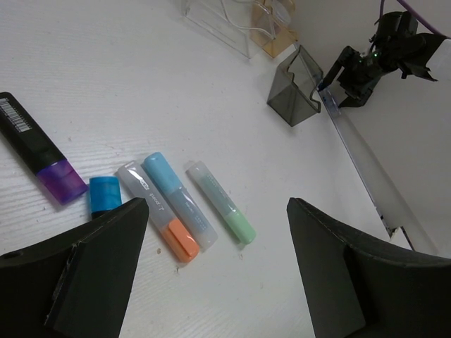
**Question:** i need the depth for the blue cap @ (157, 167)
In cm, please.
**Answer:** 28.8 cm

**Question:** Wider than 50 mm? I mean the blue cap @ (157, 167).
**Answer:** no

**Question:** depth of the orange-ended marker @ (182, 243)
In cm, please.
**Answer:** 27.5 cm

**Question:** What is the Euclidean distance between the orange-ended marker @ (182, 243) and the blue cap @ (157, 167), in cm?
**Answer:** 8.2 cm

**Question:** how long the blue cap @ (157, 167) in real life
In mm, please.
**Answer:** 45 mm

